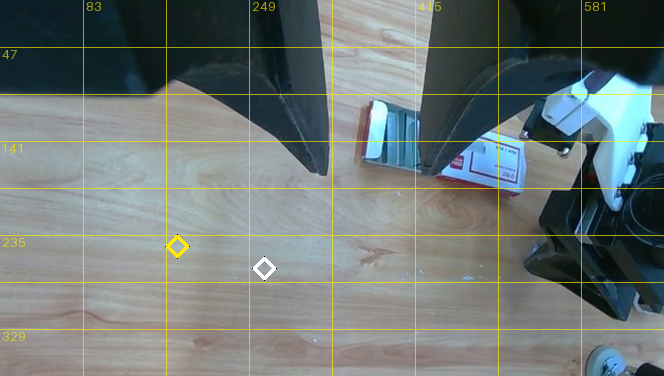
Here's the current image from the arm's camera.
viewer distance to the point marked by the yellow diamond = 25.2 cm
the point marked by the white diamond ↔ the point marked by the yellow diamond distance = 4.8 cm
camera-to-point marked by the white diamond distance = 26.5 cm
